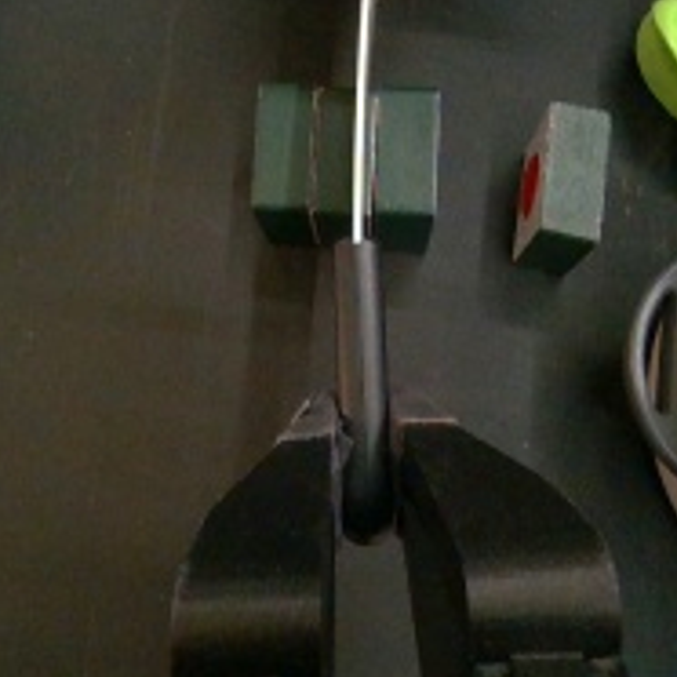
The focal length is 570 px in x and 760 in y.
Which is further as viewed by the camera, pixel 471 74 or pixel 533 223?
pixel 471 74

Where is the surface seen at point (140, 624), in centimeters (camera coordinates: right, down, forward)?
(-7.3, 7.9, 21.0)

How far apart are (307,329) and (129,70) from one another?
0.120 metres

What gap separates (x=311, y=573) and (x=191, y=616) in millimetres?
16

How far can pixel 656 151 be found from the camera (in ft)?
0.732

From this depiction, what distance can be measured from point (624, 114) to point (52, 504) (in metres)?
0.253

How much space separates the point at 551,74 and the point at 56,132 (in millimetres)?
211

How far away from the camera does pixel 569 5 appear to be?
0.236 m

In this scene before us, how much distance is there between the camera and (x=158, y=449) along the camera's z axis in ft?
0.723

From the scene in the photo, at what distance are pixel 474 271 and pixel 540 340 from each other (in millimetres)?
31

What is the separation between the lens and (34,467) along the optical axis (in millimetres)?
223

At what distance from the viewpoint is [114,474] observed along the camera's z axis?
0.723 ft

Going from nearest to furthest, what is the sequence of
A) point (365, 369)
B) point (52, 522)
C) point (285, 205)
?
point (365, 369)
point (285, 205)
point (52, 522)

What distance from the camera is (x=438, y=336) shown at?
218mm

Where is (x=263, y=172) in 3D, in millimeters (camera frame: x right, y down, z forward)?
(-25, -42, 193)

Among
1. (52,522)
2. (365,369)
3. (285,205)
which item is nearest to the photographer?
(365,369)

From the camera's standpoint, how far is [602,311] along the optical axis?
215mm

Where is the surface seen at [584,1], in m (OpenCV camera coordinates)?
(0.102, -0.105, 0.236)

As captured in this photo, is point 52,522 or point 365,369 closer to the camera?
point 365,369

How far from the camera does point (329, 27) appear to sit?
24.4 centimetres

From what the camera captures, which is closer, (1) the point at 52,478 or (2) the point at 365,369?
(2) the point at 365,369

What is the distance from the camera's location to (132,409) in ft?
0.735

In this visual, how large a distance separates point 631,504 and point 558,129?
102 millimetres
